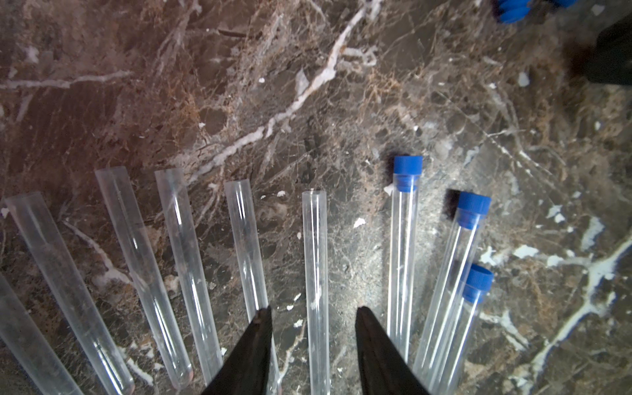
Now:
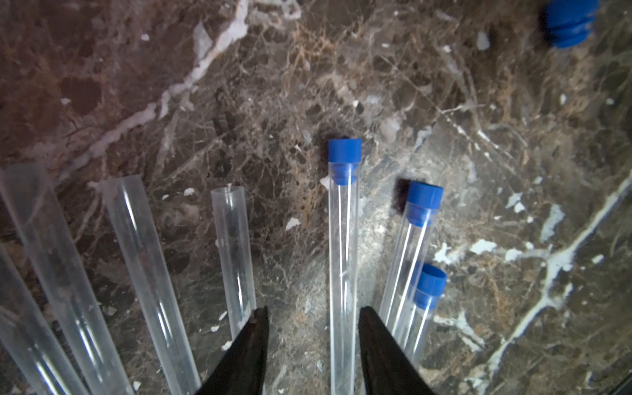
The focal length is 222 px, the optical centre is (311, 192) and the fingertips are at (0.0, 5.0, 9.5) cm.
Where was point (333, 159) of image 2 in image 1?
[398, 171]
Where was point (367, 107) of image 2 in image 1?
[425, 131]
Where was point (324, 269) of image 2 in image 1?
[383, 263]
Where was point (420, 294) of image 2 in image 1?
[470, 289]
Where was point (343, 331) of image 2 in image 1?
[397, 319]
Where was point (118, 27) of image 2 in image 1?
[244, 73]
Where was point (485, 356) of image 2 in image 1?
[529, 357]
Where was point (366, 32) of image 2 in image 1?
[426, 74]
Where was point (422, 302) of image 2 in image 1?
[472, 296]
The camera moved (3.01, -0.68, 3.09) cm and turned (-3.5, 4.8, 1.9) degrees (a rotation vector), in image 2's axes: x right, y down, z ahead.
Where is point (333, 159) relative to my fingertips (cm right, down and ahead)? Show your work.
Same point in image 1: (398, 171)
Lens distortion: small
Corrected for the turn = (398, 171) rotated by (3.5, -4.8, -1.9) degrees = (377, 155)
Disparity in x = 377 - 333 = 44 px
Pixels from centre = 377 - 311 = 66 px
Depth = (focal length * move right - pixels from centre * move ahead) / disparity = (222 * 3.01 - 66 * 3.09) / 44 = (668.22 - 203.94) / 44 = 464.28 / 44 = 10.6 cm
Right of the camera = (x - centre x) * depth / focal length = (333 - 311) * 10.6 / 222 = 1.1 cm
Down from the camera = (y - centre y) * depth / focal length = (159 - 192) * 10.6 / 222 = -1.6 cm
Offset = (right, down, depth) - fingertips = (1.1, -1.6, 10.6) - (0.0, 5.0, 9.5) = (1.1, -6.6, 1.1) cm
Between the fingers? no
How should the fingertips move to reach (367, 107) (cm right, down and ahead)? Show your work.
Same point in image 1: (425, 131)
Lens distortion: small
Corrected for the turn = (425, 131) rotated by (3.5, -4.8, -1.9) degrees = (402, 115)
Disparity in x = 402 - 367 = 35 px
Pixels from centre = 402 - 311 = 91 px
Depth = (focal length * move right - pixels from centre * move ahead) / disparity = (222 * 3.01 - 91 * 3.09) / 35 = (668.22 - 281.19) / 35 = 387.03 / 35 = 11.1 cm
Right of the camera: about 2.8 cm
Down from the camera: about -4.0 cm
Offset = (right, down, depth) - fingertips = (2.8, -4.0, 11.1) - (0.0, 5.0, 9.5) = (2.8, -9.0, 1.6) cm
Between the fingers? no
